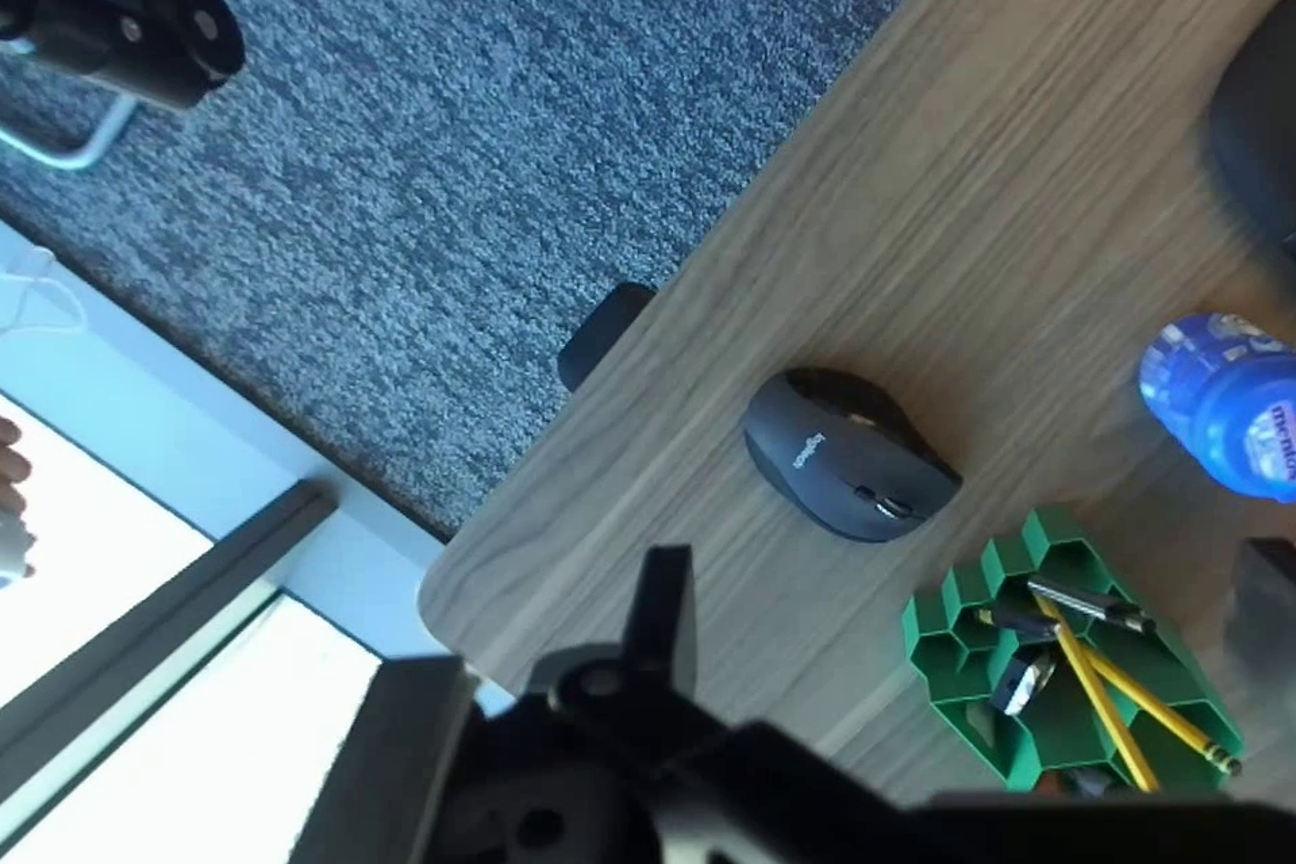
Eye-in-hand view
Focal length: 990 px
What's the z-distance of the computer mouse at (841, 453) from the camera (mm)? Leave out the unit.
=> 450
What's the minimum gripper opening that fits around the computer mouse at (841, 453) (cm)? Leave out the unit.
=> 6.6
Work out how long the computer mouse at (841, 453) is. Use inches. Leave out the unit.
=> 3.9
